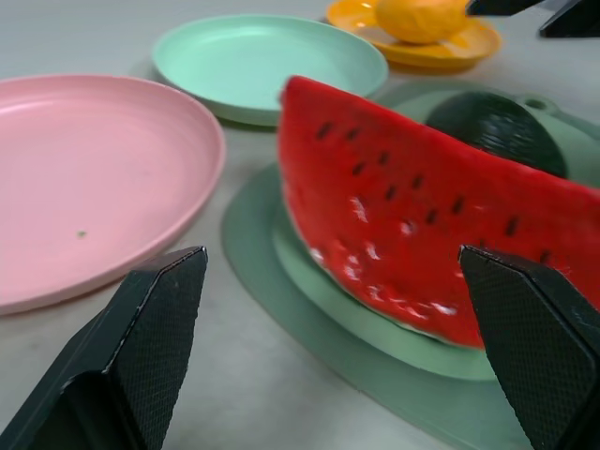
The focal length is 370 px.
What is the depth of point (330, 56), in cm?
36.1
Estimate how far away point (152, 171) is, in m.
0.226
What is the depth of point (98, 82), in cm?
26.3
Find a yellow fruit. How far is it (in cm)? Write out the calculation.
Pixel: (413, 21)
Edge pixels: (378, 22), (465, 22)
Apparent span = 465 − 378 = 87 px
Real span ≈ 9.0 cm
Distance from the camera = focal length × real span ÷ apparent span = 370 × 9.0 ÷ 87 = 38.3 cm
